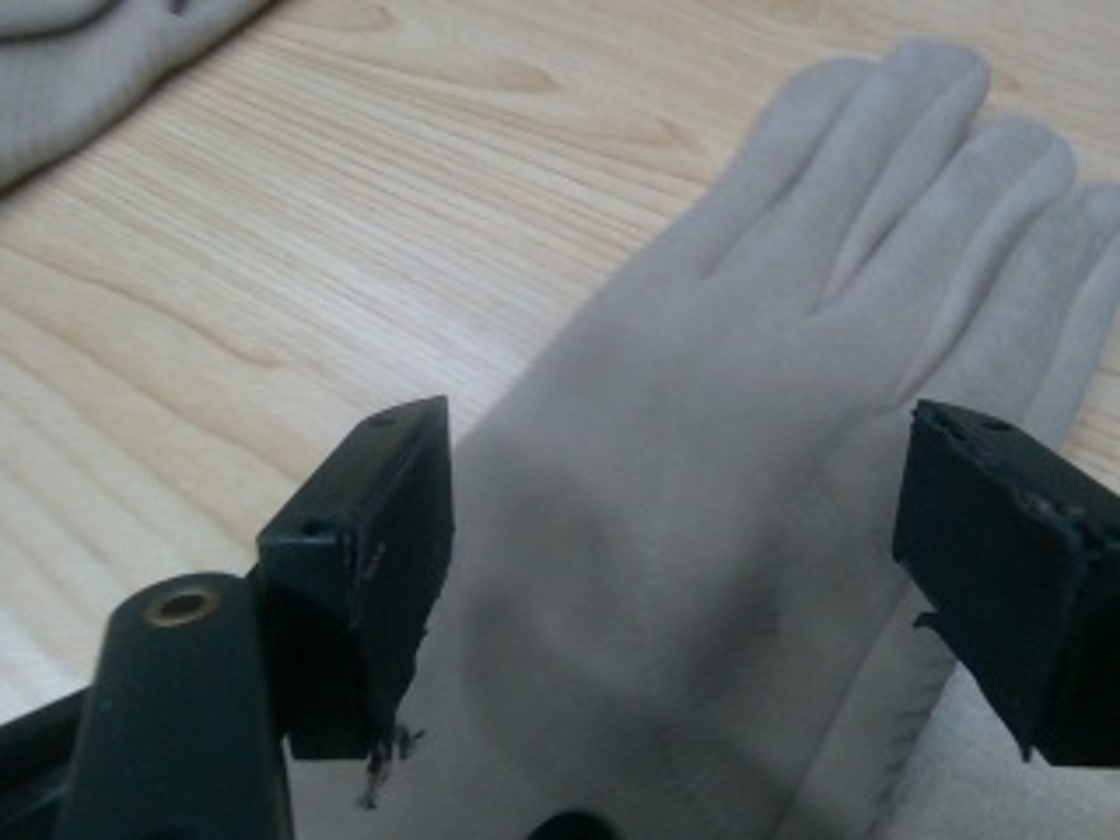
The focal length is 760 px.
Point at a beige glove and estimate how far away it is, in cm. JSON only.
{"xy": [680, 677], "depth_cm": 11.3}
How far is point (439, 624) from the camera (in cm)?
10.3
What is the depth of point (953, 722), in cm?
10.7
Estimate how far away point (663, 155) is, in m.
0.170
